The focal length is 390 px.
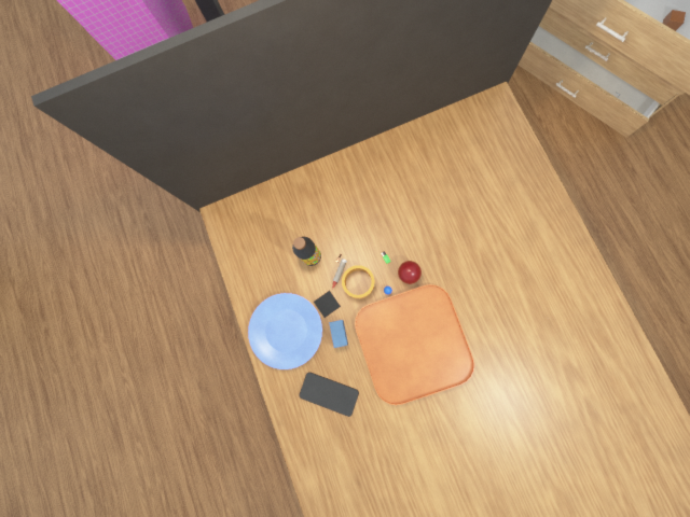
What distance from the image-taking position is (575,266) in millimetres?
1100

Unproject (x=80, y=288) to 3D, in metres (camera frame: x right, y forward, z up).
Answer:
(-1.276, 1.871, -0.143)

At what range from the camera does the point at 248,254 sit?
1186mm

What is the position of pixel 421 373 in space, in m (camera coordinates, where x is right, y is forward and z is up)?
(0.212, 1.082, -0.320)

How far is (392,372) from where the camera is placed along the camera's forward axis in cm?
108.8

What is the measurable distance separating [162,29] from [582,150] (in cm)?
181.3

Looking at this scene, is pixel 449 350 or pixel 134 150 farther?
pixel 449 350

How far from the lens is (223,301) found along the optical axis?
1.80 m

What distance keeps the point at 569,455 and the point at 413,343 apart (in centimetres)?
49.0

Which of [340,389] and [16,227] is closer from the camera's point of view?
[340,389]

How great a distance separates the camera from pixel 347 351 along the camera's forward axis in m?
1.11

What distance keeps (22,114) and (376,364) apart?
231.5cm

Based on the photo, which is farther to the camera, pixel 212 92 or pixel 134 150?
pixel 134 150

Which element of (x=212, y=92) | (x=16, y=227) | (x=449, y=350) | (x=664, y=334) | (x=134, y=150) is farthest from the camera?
(x=16, y=227)

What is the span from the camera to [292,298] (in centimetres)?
113.5

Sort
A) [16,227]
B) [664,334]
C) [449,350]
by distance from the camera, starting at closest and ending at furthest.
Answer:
[449,350], [664,334], [16,227]

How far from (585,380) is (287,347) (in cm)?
82.3

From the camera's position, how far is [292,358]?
1110 millimetres

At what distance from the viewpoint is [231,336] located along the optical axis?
1.77 meters

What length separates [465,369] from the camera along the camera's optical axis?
107.3 centimetres

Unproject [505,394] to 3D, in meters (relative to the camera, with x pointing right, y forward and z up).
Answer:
(0.436, 1.057, -0.371)

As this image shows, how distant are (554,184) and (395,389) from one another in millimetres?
756

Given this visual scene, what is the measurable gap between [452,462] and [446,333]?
1.115 feet
